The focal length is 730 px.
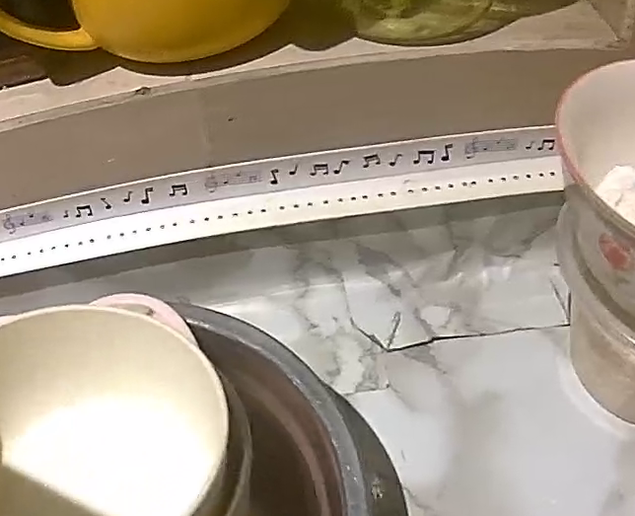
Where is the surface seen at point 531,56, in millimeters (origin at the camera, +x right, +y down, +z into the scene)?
(90, -87, 293)

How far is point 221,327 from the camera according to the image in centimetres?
28.9

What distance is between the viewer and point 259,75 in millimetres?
288

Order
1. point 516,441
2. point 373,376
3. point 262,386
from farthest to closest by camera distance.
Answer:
1. point 373,376
2. point 516,441
3. point 262,386

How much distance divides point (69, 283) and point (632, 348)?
0.252 metres

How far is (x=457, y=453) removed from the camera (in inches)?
11.88

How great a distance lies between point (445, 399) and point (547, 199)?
0.346ft

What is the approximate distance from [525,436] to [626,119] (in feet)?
0.465

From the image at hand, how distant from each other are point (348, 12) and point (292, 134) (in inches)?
2.29

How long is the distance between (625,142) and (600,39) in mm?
47

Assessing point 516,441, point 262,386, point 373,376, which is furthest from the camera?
point 373,376

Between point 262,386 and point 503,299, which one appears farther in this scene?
point 503,299

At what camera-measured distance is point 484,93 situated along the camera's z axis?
1.001 ft

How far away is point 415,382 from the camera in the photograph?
0.327m

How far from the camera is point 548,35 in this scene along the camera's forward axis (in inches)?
11.52

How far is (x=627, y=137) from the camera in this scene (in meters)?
0.282

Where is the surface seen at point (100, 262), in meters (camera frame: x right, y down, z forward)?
(-0.099, 0.001, 0.328)

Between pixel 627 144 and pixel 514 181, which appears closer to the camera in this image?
pixel 627 144

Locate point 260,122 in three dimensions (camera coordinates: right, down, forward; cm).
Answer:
(-2.3, -5.7, 30.5)

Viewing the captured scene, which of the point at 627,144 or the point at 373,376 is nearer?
the point at 627,144

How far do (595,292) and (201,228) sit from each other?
0.554ft

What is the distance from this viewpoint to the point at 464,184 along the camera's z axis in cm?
32.9

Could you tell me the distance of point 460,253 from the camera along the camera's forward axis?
359 millimetres
